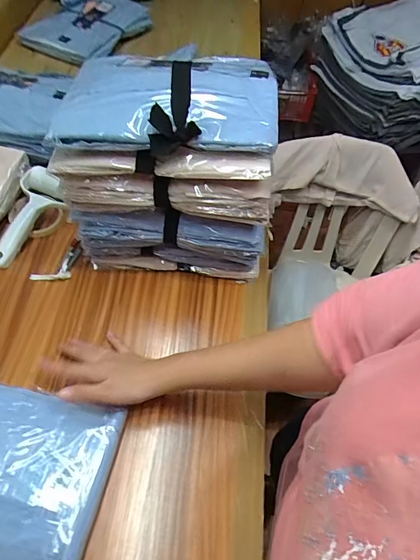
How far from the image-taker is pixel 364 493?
0.220 metres

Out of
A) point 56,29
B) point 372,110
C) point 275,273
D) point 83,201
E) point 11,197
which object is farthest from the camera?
point 372,110

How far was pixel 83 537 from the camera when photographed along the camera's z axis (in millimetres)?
398

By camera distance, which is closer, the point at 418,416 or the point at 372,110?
the point at 418,416

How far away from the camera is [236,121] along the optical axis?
0.439 m

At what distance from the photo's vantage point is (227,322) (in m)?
0.613

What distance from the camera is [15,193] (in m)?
0.634

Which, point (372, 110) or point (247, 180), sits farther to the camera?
point (372, 110)

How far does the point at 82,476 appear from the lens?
16.54 inches

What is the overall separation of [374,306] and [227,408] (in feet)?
0.802

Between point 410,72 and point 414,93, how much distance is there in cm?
7.0

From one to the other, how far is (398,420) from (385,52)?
5.630ft

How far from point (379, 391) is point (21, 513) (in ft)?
1.218

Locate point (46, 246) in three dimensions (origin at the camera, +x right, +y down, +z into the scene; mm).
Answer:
(-255, -52, 617)

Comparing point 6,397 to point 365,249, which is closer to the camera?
point 6,397

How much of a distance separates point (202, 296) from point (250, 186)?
217mm

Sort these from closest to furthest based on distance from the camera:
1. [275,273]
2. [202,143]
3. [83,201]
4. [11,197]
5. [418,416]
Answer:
[418,416] → [202,143] → [83,201] → [11,197] → [275,273]

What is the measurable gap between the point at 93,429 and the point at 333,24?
1.731m

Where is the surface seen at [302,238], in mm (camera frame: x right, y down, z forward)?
(277, -125, 1176)

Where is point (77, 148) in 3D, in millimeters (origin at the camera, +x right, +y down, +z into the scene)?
(-146, -146, 435)

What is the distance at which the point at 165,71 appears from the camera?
486mm

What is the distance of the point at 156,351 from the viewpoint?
1.755 ft

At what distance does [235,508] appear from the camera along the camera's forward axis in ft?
1.446
